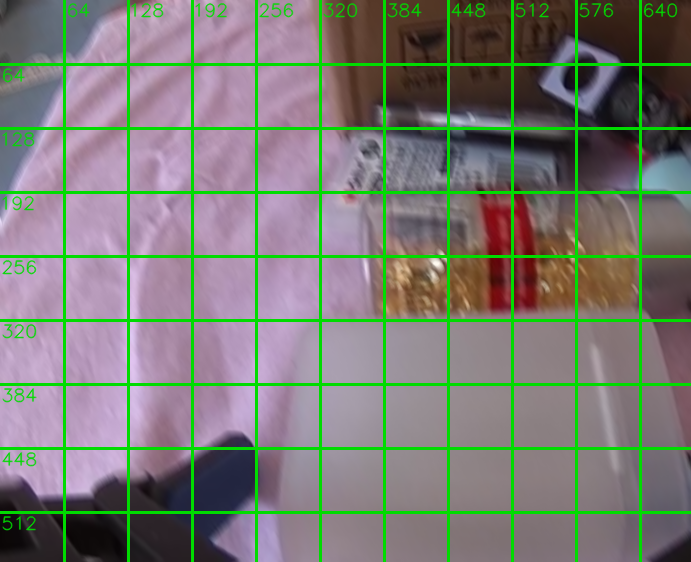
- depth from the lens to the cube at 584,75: 206 mm
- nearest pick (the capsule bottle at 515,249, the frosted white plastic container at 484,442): the frosted white plastic container
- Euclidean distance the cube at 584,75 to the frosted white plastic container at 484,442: 166 mm
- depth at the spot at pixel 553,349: 116 mm
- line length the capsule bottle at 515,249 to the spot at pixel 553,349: 32 mm
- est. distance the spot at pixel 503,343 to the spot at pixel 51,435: 146 mm
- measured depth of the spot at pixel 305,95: 274 mm
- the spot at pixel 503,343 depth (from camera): 119 mm
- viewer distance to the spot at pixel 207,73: 305 mm
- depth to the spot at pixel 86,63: 346 mm
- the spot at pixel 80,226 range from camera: 233 mm
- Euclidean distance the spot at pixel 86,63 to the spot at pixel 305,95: 185 mm
